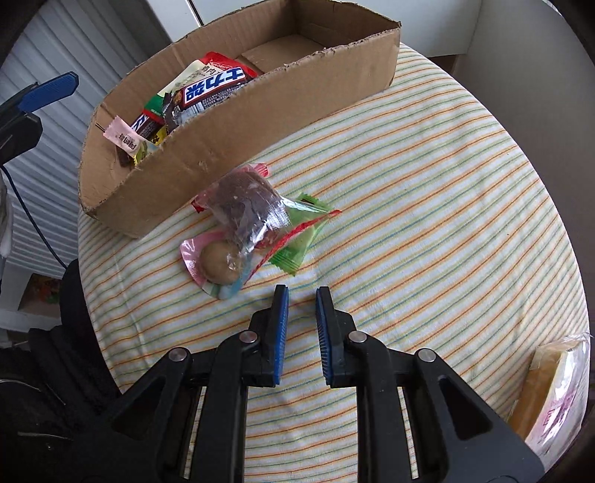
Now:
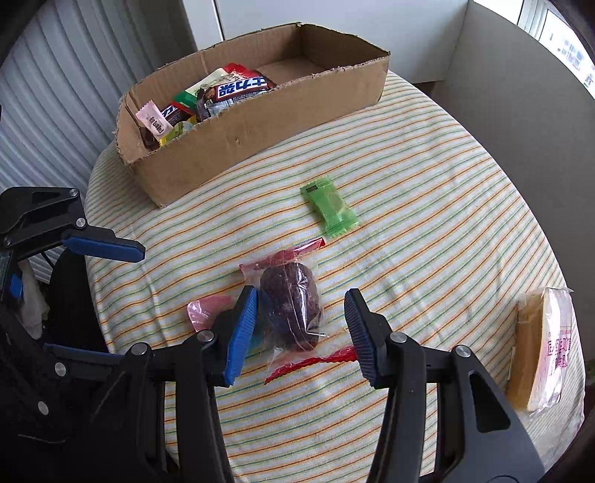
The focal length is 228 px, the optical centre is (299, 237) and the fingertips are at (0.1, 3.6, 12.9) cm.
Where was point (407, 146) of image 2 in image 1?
[425, 151]
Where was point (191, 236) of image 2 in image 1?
[165, 276]
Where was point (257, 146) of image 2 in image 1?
[227, 161]
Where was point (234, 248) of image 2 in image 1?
[205, 294]
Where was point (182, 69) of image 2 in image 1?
[154, 68]
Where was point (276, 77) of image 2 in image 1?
[264, 62]
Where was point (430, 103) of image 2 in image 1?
[455, 87]
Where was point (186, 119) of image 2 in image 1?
[157, 131]
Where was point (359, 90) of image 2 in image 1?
[361, 73]
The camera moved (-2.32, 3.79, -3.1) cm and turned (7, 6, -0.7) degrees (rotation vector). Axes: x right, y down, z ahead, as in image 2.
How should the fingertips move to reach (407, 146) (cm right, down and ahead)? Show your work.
In image 1: (425, 151)
Lens distortion: too large to triangulate
Estimated depth ≈ 16.6 cm
Right of the camera ≈ 9.1 cm
Down from the camera ≈ -7.7 cm
From the fingertips = (right, down, depth) - fingertips = (9.1, -7.7, 16.6) - (0.1, 3.6, 12.9) = (9.0, -11.3, 3.7) cm
Is that point where the fingertips would close? no
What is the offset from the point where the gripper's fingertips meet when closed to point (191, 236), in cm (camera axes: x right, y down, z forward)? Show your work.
In image 1: (165, 276)
Lens distortion: too large to triangulate
Estimated depth ≈ 14.1 cm
Right of the camera ≈ -7.3 cm
Down from the camera ≈ -0.1 cm
From the fingertips = (right, down, depth) - fingertips = (-7.3, -0.1, 14.1) - (0.1, 3.6, 12.9) = (-7.4, -3.7, 1.2) cm
Is that point where the fingertips would close? no
